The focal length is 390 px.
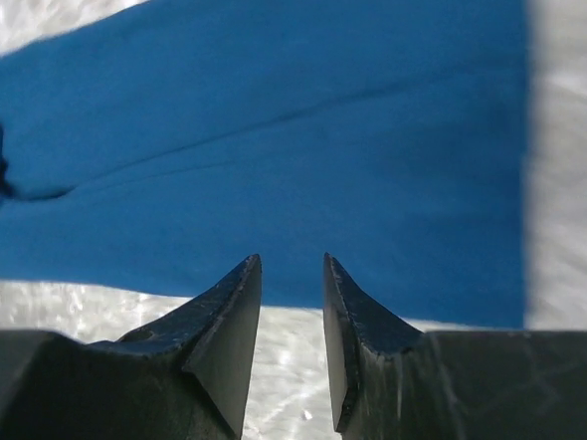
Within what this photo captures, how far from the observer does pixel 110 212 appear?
1.000 ft

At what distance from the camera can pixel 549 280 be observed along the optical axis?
0.618 ft

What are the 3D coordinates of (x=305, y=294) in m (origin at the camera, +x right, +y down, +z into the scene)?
(0.008, 0.048, 0.252)

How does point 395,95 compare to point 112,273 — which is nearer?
point 395,95

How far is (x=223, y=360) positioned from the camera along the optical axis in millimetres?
90

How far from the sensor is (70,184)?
31.2 cm

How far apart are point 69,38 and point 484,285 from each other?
30.4cm

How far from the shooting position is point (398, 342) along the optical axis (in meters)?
0.070

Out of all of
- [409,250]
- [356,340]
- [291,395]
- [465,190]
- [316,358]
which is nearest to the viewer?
[356,340]

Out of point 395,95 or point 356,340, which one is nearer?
point 356,340

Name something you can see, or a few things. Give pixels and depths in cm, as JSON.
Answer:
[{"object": "navy blue t-shirt", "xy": [276, 149], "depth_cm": 22.6}]

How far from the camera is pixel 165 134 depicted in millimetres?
254

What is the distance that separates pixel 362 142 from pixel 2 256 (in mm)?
372

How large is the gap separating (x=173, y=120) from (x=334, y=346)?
0.643ft

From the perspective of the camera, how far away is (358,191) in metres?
0.215

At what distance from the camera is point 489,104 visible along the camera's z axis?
0.175 metres

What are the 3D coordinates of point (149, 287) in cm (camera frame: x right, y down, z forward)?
(-11.5, 5.4, 31.6)

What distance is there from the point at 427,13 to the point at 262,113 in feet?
0.319
